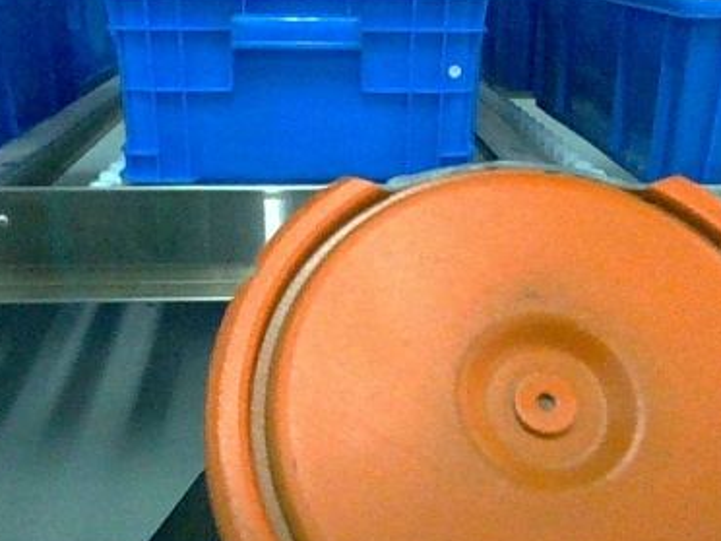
- If you measured straight from the orange cap at (551, 441) to the spot at pixel (235, 66) with a ruler, what would you get (centimeters)? Reply in plain English. Answer "unknown" if you can't see it.
- Just about 59.6 centimeters.
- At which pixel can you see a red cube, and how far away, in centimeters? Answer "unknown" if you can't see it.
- unknown
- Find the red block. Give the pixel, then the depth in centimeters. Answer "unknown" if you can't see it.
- unknown
